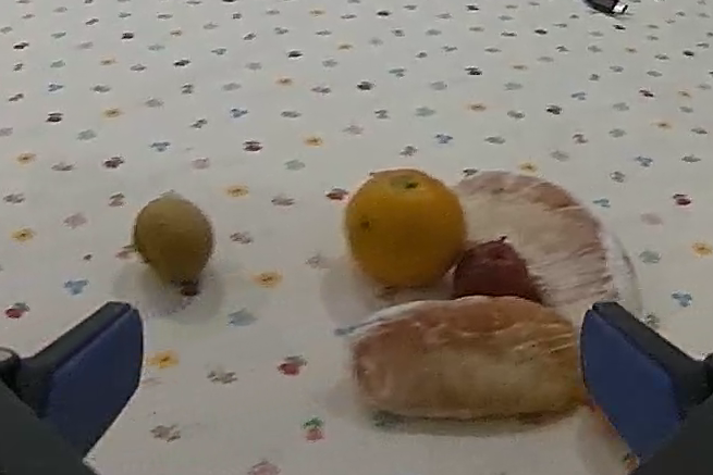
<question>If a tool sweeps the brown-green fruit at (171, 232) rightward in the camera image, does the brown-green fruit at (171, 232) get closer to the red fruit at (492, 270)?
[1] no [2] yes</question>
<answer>2</answer>
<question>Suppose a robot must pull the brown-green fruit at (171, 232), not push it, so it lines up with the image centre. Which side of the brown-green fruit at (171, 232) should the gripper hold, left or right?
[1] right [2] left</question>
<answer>1</answer>
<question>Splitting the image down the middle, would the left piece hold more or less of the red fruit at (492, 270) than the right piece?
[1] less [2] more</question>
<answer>1</answer>
